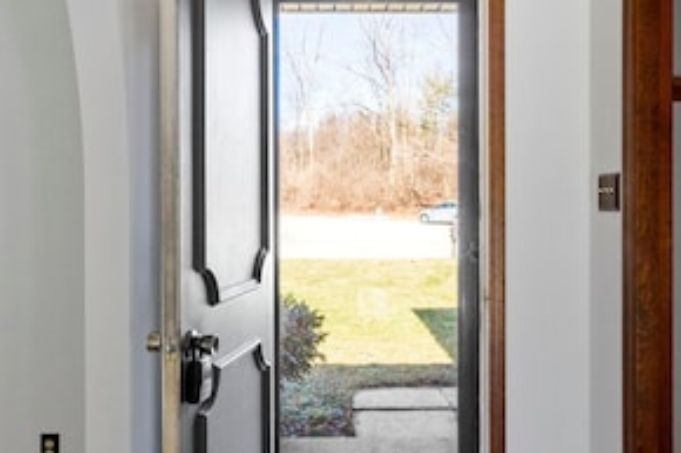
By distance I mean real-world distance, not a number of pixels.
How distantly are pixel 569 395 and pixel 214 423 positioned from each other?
1266 mm

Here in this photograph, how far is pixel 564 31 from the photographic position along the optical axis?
2406 mm

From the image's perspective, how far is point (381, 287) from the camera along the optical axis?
2.61m

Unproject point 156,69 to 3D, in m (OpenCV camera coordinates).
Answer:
(-0.52, -0.45, 2.02)

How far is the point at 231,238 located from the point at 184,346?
16.6 inches

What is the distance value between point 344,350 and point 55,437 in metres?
1.14

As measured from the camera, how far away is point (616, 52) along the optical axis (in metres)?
2.16

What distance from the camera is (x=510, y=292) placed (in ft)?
8.02

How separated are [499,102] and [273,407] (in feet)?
4.39

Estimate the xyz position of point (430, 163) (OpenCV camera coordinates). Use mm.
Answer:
(334, -235, 2579)

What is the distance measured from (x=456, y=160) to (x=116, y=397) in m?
1.41

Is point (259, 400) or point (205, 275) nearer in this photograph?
point (205, 275)

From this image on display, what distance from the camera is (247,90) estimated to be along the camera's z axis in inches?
81.7

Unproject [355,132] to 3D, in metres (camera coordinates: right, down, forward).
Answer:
(0.06, -0.34, 2.57)

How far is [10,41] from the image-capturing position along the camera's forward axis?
2.66m

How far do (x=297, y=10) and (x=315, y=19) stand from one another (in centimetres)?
8

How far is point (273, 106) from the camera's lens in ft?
8.20

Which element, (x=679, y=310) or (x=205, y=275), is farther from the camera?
(x=679, y=310)

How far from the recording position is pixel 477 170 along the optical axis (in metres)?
2.56

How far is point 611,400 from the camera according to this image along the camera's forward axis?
2237mm
